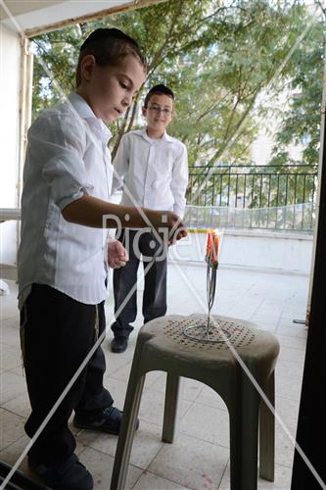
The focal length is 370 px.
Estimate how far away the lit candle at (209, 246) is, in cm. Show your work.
Opposite edges: (210, 232), (208, 257)
Actual size ≈ 6.4 cm
Size in the image = √((210 - 208)² + (257 - 232)²) = 25 px
Depth = focal length × actual size / size in the image = 370 × 6.4 / 25 = 94.7 cm
